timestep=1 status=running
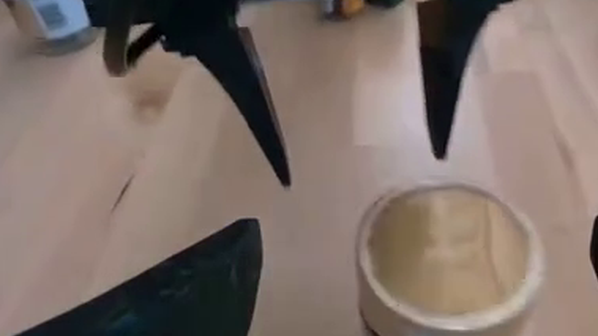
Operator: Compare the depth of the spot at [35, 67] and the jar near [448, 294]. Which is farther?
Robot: The spot at [35, 67], I'd say.
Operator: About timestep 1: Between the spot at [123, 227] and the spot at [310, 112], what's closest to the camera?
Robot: Looks like the spot at [123, 227].
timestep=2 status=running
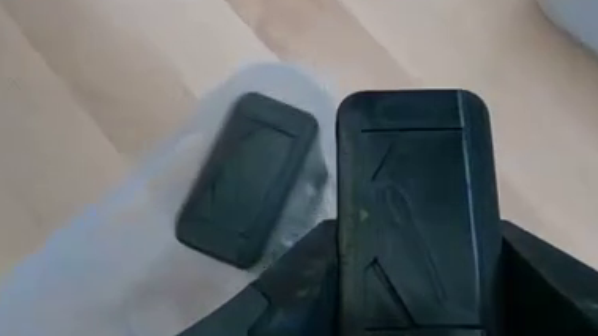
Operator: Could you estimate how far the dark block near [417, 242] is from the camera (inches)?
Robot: Somewhere near 3.6 inches.
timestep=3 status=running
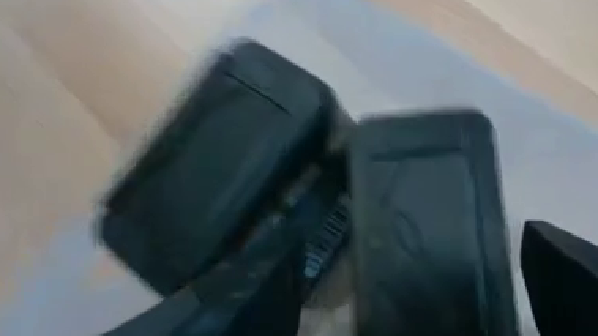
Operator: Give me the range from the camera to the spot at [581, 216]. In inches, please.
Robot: Looks like 6.5 inches.
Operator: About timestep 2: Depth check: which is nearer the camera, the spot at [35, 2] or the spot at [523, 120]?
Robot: Going with the spot at [523, 120].
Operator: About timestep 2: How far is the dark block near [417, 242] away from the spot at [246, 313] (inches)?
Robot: Just about 1.4 inches.
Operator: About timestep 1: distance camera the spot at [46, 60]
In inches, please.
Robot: It's 18.3 inches away.
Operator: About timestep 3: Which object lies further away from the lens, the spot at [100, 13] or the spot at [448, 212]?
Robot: I think the spot at [100, 13].
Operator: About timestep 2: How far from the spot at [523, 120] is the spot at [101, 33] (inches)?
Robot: Somewhere around 9.2 inches.
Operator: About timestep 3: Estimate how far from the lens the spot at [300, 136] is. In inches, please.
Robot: Depth: 4.5 inches.
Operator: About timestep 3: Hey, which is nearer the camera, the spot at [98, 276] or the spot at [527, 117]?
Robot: The spot at [527, 117] is in front.
